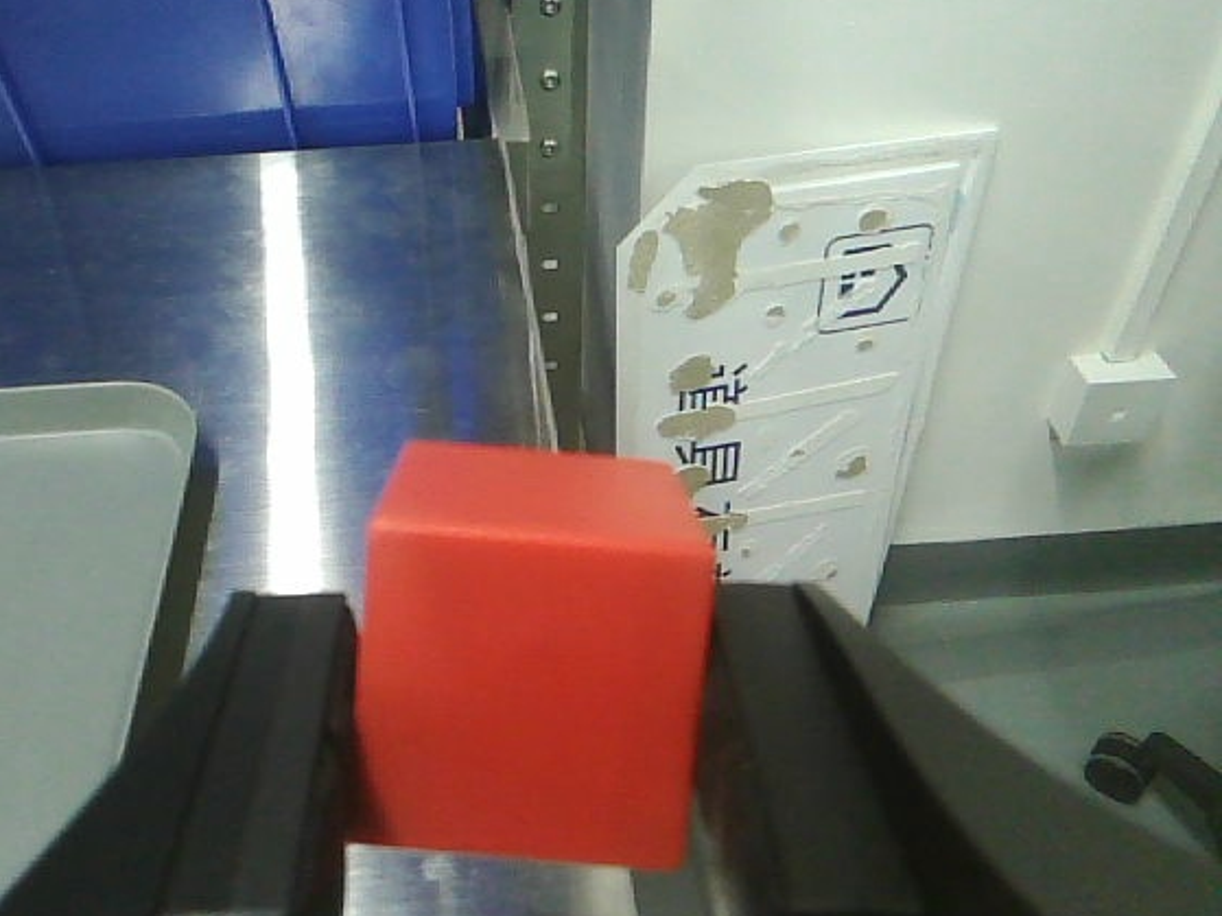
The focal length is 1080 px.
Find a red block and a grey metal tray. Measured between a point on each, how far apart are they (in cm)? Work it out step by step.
Red block: pixel (534, 646), depth ≈ 9.6 cm
Grey metal tray: pixel (1, 523), depth ≈ 36.6 cm
Gap in the image plane ≈ 17.9 cm
Depth gap = 36.6 − 9.6 = 27.0 cm
Straight-line distance = √(gap in the image plane² + depth gap²) = √(17.9² + 27.0²) = 32.4 cm
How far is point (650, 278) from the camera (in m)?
0.878
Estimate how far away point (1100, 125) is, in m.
0.866
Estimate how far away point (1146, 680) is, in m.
1.219
